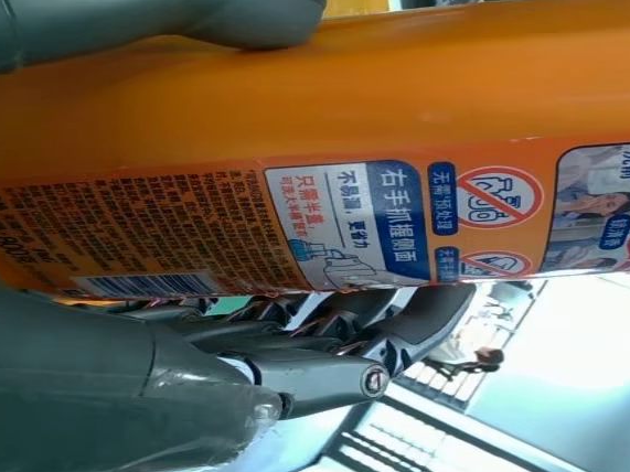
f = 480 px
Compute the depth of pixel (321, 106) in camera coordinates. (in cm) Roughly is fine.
Pixel (321, 106) sits about 9 cm away.
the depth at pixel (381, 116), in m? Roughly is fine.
Its depth is about 0.09 m.
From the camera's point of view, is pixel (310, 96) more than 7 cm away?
yes
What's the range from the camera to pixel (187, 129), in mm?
It's roughly 96 mm from the lens.
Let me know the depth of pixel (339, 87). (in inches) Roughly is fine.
Somewhere near 4 in.
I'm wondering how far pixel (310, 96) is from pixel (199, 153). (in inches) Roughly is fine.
roughly 1 in
